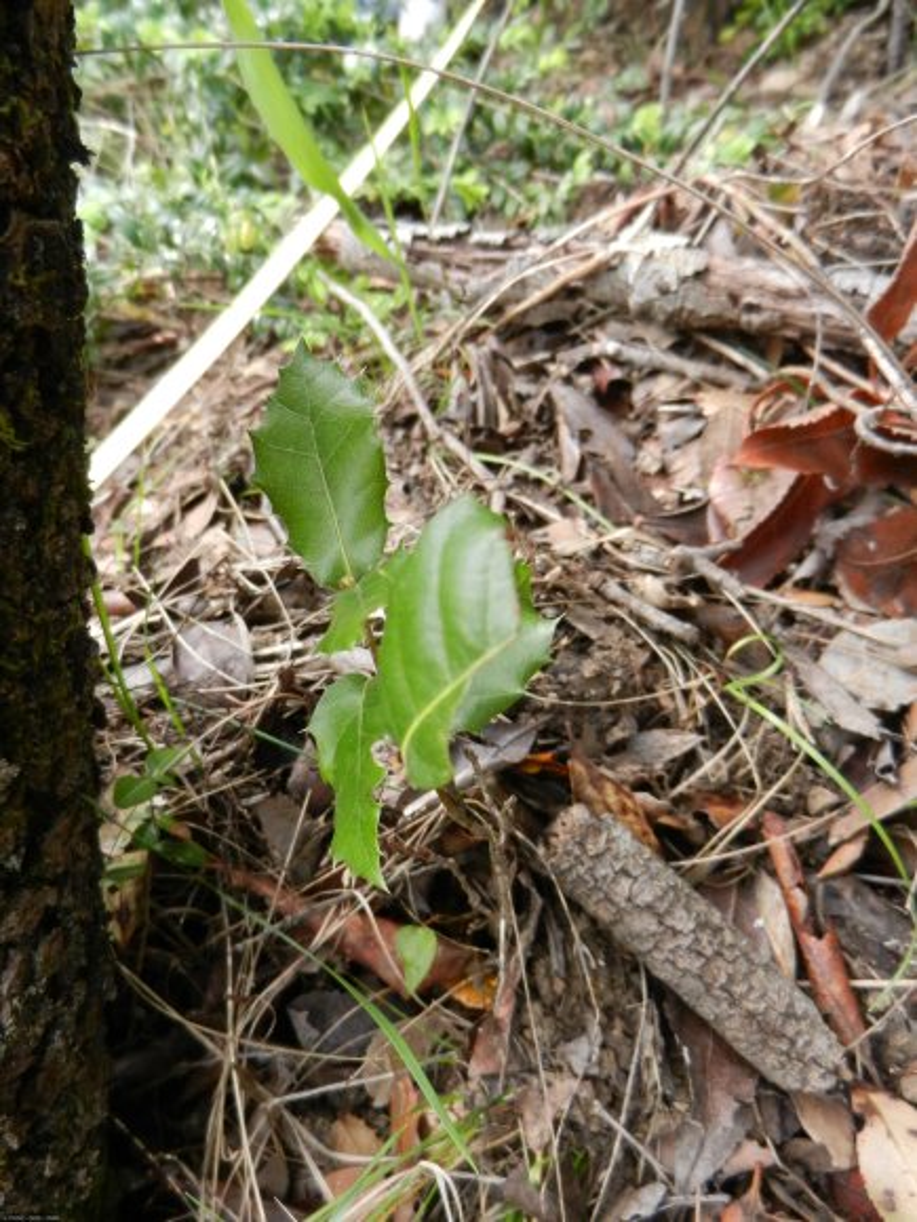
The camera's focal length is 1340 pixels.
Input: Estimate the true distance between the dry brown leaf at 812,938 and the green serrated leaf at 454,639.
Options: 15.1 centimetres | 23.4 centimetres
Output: 15.1 centimetres
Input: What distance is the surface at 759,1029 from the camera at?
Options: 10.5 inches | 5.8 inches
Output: 10.5 inches
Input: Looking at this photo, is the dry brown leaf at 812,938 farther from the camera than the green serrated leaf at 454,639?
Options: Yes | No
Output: Yes
